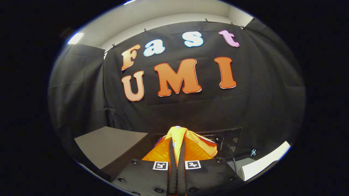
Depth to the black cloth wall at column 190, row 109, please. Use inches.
About 29.2 in from the camera.
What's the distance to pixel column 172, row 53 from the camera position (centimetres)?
Depth: 70.3 cm.
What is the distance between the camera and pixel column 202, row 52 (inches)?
Looks like 25.6 in.
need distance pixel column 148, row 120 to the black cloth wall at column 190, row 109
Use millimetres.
Just about 447 mm.
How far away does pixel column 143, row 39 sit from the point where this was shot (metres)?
I'd estimate 0.730 m.
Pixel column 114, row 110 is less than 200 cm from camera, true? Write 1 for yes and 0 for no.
1
